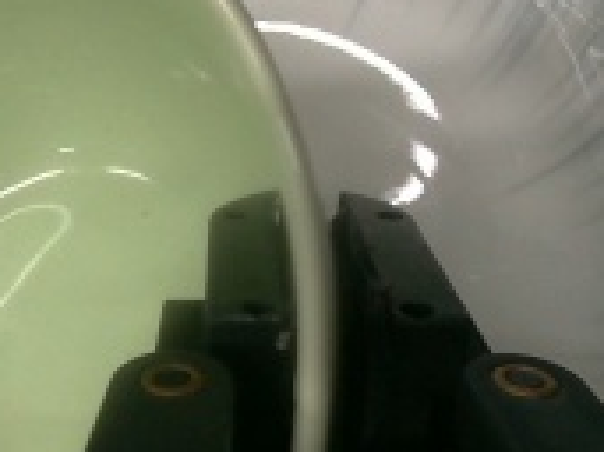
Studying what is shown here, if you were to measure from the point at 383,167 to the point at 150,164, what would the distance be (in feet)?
0.14

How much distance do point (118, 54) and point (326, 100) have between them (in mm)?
45

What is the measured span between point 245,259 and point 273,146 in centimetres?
1.4

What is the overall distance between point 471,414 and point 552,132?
0.07m

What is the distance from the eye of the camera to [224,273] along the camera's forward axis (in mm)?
83

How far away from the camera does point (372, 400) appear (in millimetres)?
74

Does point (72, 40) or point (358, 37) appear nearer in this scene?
point (72, 40)

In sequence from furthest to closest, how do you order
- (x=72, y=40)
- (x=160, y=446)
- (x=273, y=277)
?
(x=72, y=40), (x=273, y=277), (x=160, y=446)

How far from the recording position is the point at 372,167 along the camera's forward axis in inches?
5.55

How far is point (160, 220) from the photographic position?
0.444ft

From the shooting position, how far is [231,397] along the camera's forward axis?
6.8cm

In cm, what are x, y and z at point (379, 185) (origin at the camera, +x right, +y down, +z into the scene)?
(1.3, -0.7, 13.9)

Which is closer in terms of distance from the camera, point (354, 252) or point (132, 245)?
point (354, 252)

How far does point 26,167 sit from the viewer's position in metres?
0.15

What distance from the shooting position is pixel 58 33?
0.12m

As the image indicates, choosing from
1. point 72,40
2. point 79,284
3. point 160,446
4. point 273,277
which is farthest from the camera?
point 79,284

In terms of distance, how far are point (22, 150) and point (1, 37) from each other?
0.03 meters

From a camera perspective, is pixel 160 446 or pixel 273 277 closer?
pixel 160 446

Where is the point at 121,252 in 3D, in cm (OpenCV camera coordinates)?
(-3.3, 0.5, 13.8)

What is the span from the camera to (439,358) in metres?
0.07

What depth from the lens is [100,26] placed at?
0.11 meters

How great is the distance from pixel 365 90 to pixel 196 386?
0.286ft

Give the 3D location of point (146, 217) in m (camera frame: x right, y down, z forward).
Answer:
(-0.028, -0.002, 0.137)
